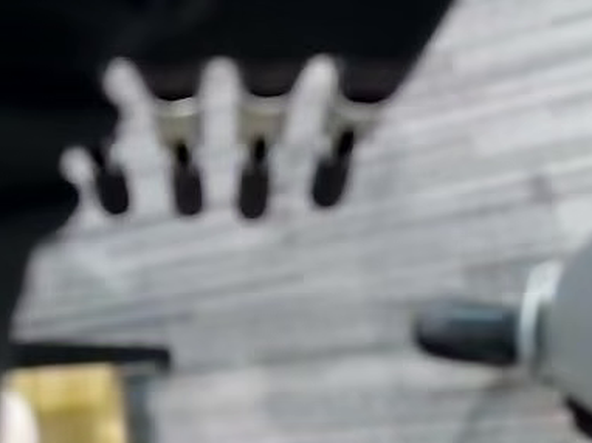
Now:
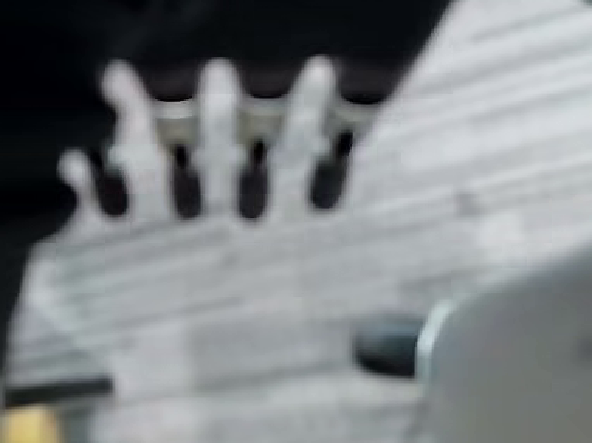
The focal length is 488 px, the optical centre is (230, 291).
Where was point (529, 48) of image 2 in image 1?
out of view
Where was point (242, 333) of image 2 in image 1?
[301, 310]
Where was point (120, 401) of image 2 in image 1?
[176, 371]
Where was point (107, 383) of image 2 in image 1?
[165, 352]
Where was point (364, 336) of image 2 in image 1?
[427, 319]
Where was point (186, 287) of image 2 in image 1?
[247, 262]
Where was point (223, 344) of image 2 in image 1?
[282, 320]
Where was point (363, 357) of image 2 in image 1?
[424, 339]
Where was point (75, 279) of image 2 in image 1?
[136, 251]
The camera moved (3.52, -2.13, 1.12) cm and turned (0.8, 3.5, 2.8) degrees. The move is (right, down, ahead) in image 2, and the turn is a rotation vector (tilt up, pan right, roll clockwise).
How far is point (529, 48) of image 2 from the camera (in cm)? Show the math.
Match in image 1: out of view, so can't triangulate
Estimated depth: about 53.7 cm
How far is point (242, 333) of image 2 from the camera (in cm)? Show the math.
Match in image 1: (301, 310)
Lens distortion: small
Corrected for the turn = (301, 310) rotated by (-0.8, -3.5, -2.8) degrees = (272, 314)
Shift in x = 272 - 242 = 30 px
Pixels from centre = 272 - 230 = 42 px
Depth = (focal length * move right - pixels from centre * move ahead) / shift = (488 * 3.52 - 42 * 1.12) / 30 = (1717.76 - 47.04) / 30 = 1670.72 / 30 = 55.7 cm
